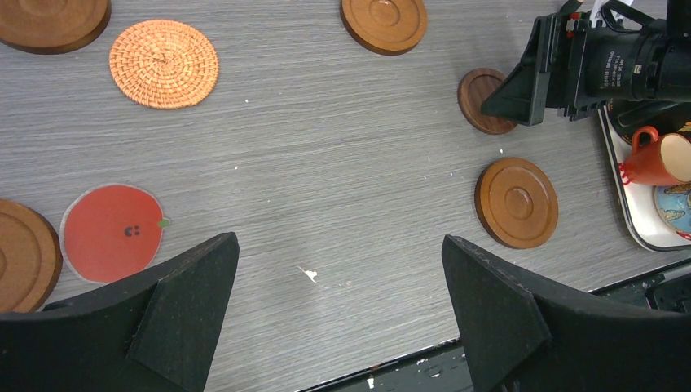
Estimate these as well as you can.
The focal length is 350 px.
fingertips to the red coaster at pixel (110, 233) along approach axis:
0.091 m
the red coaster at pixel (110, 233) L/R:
Left
